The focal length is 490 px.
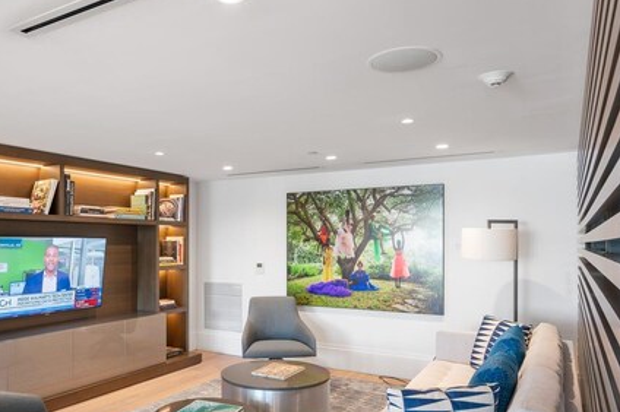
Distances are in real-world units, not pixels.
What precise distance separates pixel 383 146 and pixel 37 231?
11.1 ft

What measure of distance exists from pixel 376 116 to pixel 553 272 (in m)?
2.72

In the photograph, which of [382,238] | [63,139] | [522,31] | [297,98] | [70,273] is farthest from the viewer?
[382,238]

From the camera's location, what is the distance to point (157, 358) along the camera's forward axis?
5282 millimetres

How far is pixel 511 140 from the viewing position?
170 inches

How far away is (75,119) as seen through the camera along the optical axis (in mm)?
3234

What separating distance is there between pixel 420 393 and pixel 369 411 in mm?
2284

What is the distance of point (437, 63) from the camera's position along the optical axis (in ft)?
8.12

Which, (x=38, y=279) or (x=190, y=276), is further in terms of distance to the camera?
(x=190, y=276)

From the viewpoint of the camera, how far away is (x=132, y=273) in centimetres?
563

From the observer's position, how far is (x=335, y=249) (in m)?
5.81

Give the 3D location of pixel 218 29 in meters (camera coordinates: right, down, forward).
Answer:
(-0.37, -0.70, 1.97)

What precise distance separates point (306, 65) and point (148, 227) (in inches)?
154

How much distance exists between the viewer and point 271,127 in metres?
3.66

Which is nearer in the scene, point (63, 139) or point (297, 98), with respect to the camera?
point (297, 98)

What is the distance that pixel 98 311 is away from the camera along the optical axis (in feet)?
16.8

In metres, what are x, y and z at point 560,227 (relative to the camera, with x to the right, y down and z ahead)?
(2.35, 0.22, 4.92)

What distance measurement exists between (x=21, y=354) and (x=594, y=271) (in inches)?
163

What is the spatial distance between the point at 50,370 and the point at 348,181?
12.3 ft

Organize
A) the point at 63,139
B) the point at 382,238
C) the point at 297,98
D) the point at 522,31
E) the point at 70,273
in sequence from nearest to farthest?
1. the point at 522,31
2. the point at 297,98
3. the point at 63,139
4. the point at 70,273
5. the point at 382,238

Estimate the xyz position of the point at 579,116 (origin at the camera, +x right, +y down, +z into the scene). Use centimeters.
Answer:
(180, -59, 359)

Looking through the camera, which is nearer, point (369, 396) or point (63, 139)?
point (63, 139)

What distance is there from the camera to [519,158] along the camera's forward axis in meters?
5.14
